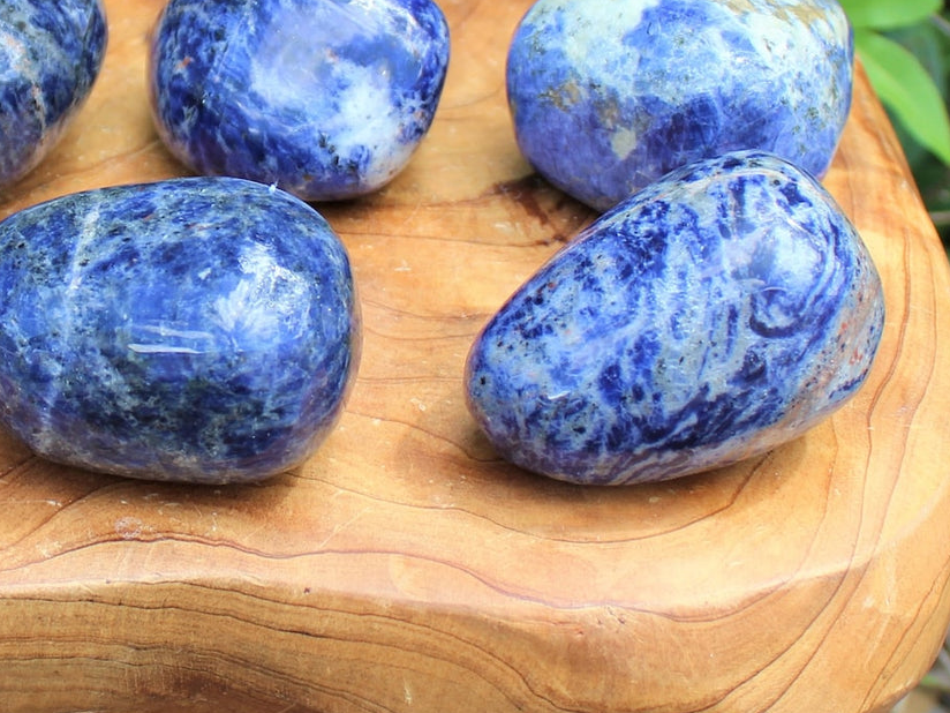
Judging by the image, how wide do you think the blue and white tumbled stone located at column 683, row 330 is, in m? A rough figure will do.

Close to 0.04 metres.

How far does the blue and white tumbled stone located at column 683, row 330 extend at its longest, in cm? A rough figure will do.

7 centimetres.

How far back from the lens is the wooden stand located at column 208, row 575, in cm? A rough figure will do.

I'd estimate 37 centimetres.

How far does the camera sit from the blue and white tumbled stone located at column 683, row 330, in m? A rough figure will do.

Looks like 0.38 metres.

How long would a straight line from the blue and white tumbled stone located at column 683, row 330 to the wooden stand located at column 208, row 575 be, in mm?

Approximately 85 millimetres.

